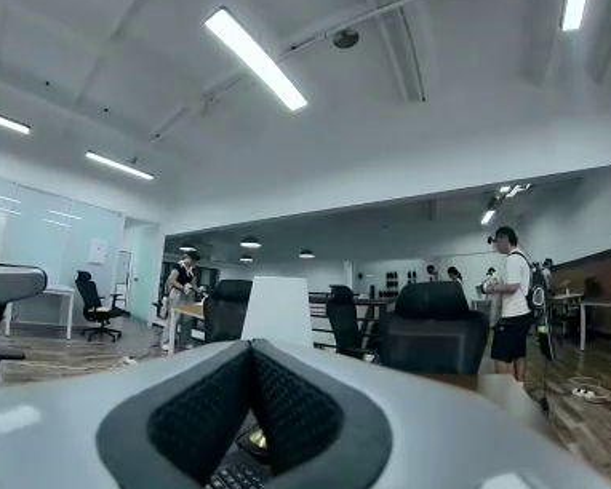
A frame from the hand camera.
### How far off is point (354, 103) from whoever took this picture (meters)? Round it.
3.2 m

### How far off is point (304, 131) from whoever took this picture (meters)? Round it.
3.7 m

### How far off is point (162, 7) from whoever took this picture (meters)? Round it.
1.5 m

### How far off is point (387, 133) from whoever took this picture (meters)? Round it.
3.1 m

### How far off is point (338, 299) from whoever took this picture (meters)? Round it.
2.4 m

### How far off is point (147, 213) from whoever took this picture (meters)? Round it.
4.7 m

